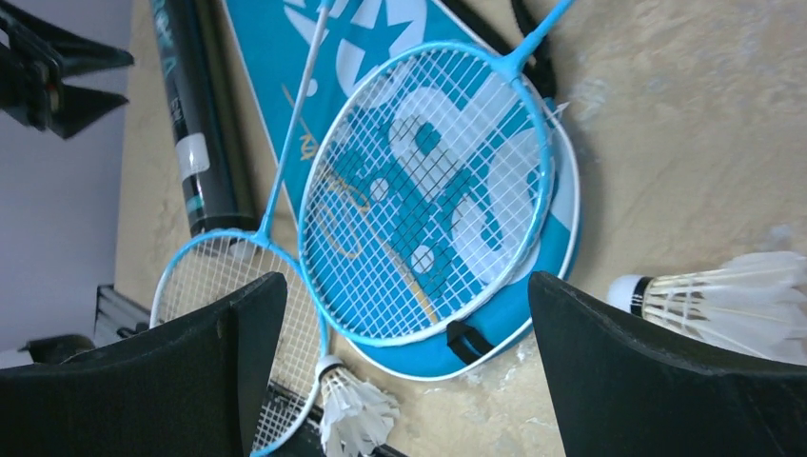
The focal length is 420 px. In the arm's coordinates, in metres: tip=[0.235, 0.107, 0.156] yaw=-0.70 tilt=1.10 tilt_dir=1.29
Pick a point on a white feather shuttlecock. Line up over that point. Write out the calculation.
White feather shuttlecock: at (732, 307)
Where the gripper would land: (551, 267)
Offset right in the image ≈ 0.092 m
Offset up in the image ≈ -0.014 m
Image right, in the arm's axes = (cos(yaw), sin(yaw)) = (cos(-0.70), sin(-0.70)) = (0.765, -0.644)
Image up, in the arm's axes = (-sin(yaw), cos(yaw)) = (0.644, 0.765)
Move = offset right × image right + offset up × image up = 0.092 × (0.765, -0.644) + (-0.014) × (0.644, 0.765) = (0.061, -0.070) m
New position = tip + move = (0.235, 0.107) + (0.061, -0.070) = (0.296, 0.037) m
Distance to move = √(0.061² + (-0.070)²) = 0.093 m
Lined up already (within 0.02 m)? 0.093 ≥ 0.02, so no
